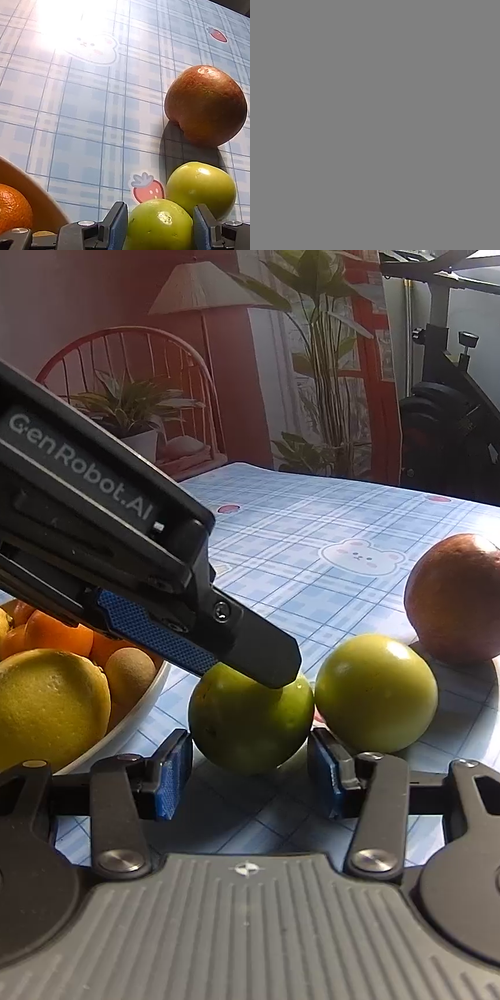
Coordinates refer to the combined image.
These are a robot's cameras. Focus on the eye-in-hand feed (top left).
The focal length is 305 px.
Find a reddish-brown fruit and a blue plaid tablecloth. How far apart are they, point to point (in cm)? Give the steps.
Reddish-brown fruit: at (205, 104), depth: about 21.6 cm
Blue plaid tablecloth: at (1, 45), depth: about 22.3 cm
Difference in the image plane: about 17.3 cm
Depth difference = 22.3 - 21.6 = 0.7 cm
Total distance = sqrt(difference in the image plane^2 + depth difference^2) = sqrt(17.3^2 + 0.7^2) = 17.3 cm
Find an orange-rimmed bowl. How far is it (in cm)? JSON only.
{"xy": [10, 166], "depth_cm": 15.1}
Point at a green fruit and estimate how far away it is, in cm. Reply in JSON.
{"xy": [159, 236], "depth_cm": 14.3}
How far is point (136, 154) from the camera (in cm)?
22.6
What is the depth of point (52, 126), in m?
0.208
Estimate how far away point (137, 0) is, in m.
0.340
